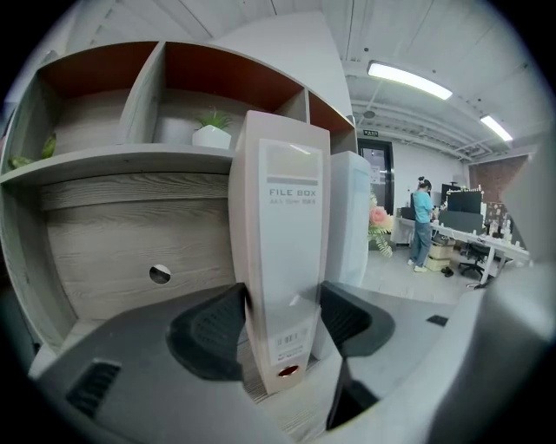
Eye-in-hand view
Judging by depth only, is the surface at (381, 125) nearer to the viewer than the beige file box at (282, 244)? Answer yes or no.
no
Give me the range from the camera to the surface at (283, 219).
approximately 2.8 inches
Quick one: the surface at (165, 224) or the surface at (400, 193), which is farther out from the camera?
the surface at (400, 193)
